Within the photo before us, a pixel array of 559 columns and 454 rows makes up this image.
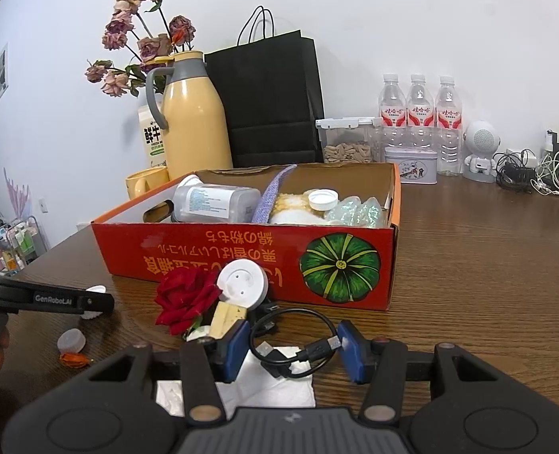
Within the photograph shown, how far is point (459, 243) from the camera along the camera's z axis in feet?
0.96

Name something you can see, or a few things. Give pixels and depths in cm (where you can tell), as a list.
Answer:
- small cap [71,339]: 20.1 cm
- orange scrap [73,360]: 17.9 cm
- beige block [226,315]: 19.2 cm
- coiled black USB cable [293,339]
- white tissue [269,387]: 14.6 cm
- white round disc [242,282]: 22.0 cm

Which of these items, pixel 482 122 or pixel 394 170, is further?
pixel 482 122

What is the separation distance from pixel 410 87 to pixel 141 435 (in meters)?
0.71

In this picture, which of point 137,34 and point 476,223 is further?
point 137,34

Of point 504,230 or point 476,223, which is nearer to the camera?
point 504,230

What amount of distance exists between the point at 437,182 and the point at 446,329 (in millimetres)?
433

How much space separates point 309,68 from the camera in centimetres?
55.5

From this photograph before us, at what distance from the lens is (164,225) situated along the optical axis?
24.9cm

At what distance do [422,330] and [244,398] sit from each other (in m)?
0.13

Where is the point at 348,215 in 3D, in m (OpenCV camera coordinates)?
(0.064, -0.011, 0.273)

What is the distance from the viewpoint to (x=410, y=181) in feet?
1.74

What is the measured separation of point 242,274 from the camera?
22.3cm

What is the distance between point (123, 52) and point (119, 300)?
3.038 feet

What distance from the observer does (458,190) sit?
1.571 feet

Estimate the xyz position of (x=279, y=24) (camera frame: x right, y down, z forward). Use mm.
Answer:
(-8, -506, 612)

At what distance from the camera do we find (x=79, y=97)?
92.6 cm

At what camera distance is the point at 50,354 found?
196 millimetres
